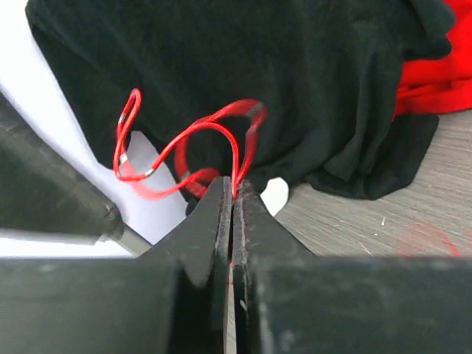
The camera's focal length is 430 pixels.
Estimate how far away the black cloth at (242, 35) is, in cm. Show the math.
Actual span ~ 46.9 cm
Opposite edges: (28, 17), (447, 53)
Apparent span = sqrt((447 - 28)**2 + (53 - 17)**2) = 421 px
Distance = focal length * actual span / apparent span = 430 * 46.9 / 421 = 47.9 cm
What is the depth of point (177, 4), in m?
0.46
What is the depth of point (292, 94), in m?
0.53
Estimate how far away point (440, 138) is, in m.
0.51
